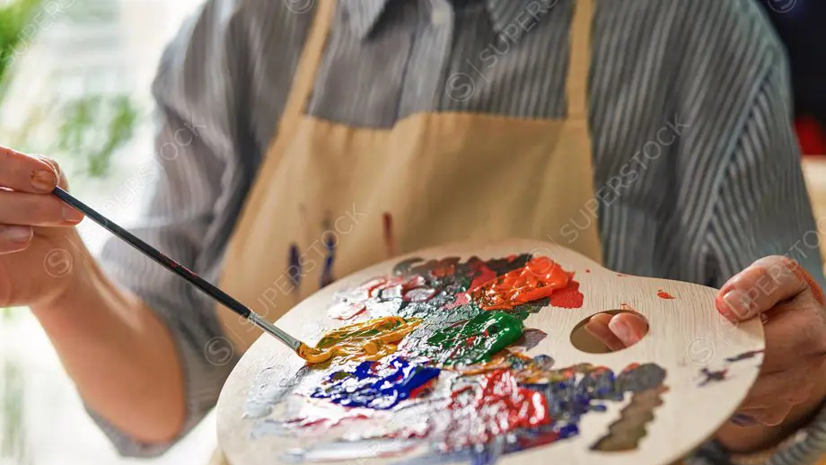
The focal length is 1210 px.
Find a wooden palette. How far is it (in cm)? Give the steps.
Location: (505, 457)
Edges: (224, 450), (758, 365)
Apparent size = √((758 − 224)² + (450 − 365)²) = 541 px
Physical size ≈ 34.0 cm
Distance = focal length × physical size / apparent size = 1210 × 34.0 / 541 = 76.0 cm
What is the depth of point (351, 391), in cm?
83.3
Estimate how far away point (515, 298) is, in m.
0.910
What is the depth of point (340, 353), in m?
0.880
